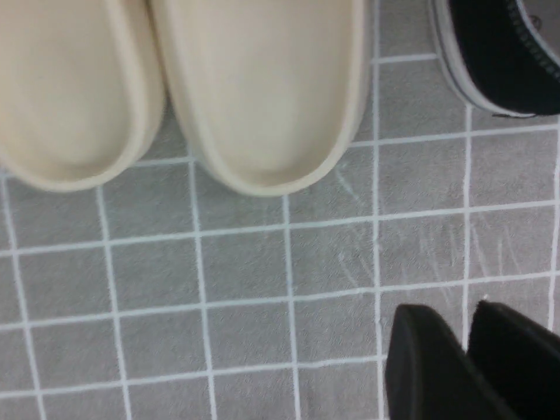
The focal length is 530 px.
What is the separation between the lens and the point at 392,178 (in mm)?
277

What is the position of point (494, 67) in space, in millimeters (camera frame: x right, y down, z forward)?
(87, -58, 221)

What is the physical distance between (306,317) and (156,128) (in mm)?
128

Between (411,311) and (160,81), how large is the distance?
0.576 feet

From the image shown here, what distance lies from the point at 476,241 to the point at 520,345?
0.643ft

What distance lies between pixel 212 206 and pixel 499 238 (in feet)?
0.501

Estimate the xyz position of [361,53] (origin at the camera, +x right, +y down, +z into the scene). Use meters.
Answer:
(0.036, -0.069, 0.237)

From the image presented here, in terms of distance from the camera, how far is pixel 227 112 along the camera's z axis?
0.245m

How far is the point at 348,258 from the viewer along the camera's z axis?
28.3 cm

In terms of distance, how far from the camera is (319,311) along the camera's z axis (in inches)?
11.30

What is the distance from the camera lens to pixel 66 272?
0.271 meters

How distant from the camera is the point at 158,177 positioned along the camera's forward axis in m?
0.267

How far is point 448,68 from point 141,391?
0.233 m

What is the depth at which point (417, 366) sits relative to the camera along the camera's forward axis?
9.2 cm

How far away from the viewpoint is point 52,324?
275mm

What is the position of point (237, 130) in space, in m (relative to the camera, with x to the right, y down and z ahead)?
(-0.020, -0.037, 0.247)

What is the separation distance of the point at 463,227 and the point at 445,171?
0.105 feet

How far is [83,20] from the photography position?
234 mm
